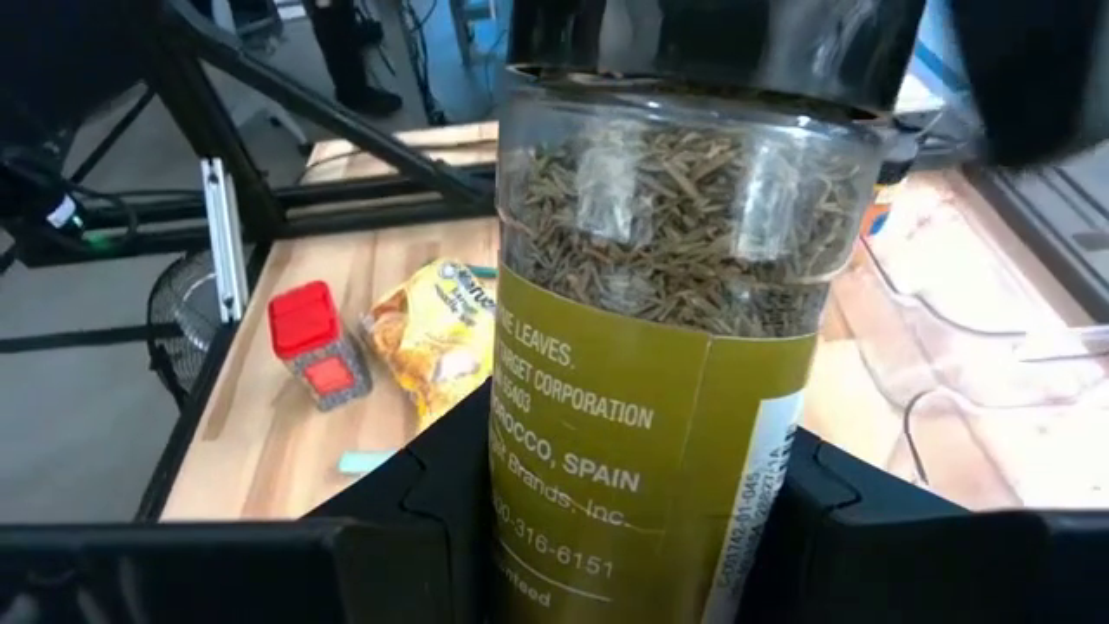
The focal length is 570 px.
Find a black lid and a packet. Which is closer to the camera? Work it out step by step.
Black lid: pixel (818, 49), depth ≈ 5.1 cm
Packet: pixel (428, 323), depth ≈ 45.0 cm
Comparison: 5.1 < 45.0
Closer to the camera: black lid
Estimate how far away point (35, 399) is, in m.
1.544
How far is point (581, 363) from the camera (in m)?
0.060
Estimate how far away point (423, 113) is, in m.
1.618
